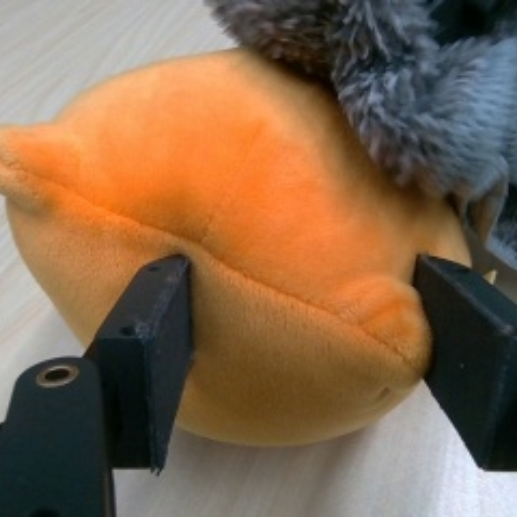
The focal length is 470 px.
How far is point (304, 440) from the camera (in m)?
0.107
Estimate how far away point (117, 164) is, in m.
0.097
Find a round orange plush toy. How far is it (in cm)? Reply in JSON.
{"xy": [235, 248], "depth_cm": 9.1}
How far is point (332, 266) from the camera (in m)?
0.093
